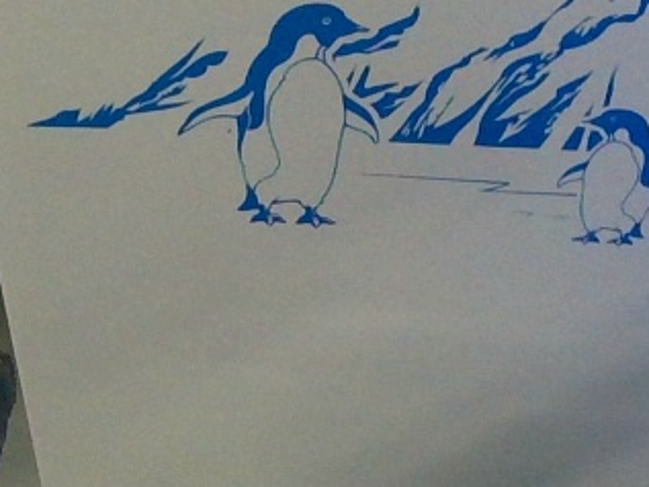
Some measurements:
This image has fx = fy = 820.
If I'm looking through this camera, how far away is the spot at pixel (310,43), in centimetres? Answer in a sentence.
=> The camera sees the spot at pixel (310,43) at a depth of 39.5 cm.
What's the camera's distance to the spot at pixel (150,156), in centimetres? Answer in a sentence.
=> Looking through the camera, the spot at pixel (150,156) is about 43.7 cm away.
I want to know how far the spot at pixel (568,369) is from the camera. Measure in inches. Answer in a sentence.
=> The camera sees the spot at pixel (568,369) at a depth of 19.9 in.
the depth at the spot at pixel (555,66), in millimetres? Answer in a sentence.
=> The spot at pixel (555,66) is at a depth of 397 mm.
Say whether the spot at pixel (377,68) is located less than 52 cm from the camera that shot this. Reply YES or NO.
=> YES
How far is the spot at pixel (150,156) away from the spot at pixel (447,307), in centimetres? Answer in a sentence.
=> The actual distance between the spot at pixel (150,156) and the spot at pixel (447,307) is close to 19.2 cm.
